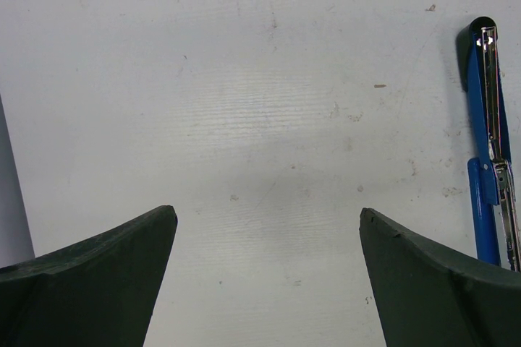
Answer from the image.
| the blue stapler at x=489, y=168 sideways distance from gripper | Right 8.6 in |
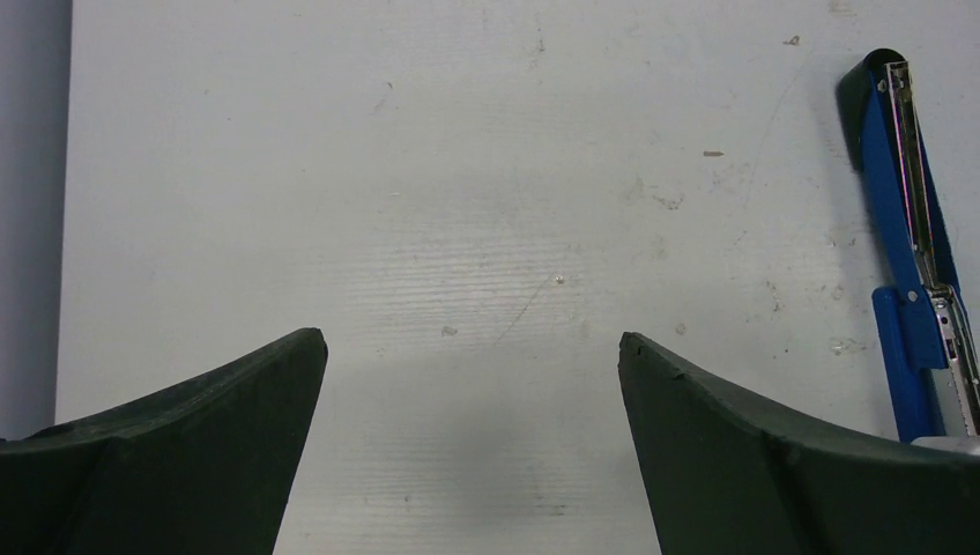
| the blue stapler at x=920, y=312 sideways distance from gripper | Right 9.7 in |
